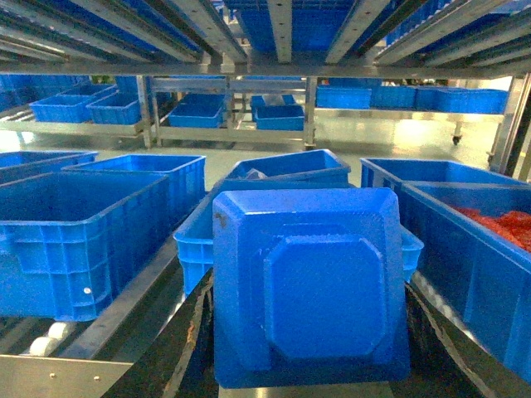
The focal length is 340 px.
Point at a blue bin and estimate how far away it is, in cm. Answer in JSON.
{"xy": [323, 245], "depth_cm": 6.5}
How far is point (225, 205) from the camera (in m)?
0.070
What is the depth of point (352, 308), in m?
0.067
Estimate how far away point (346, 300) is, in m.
0.067
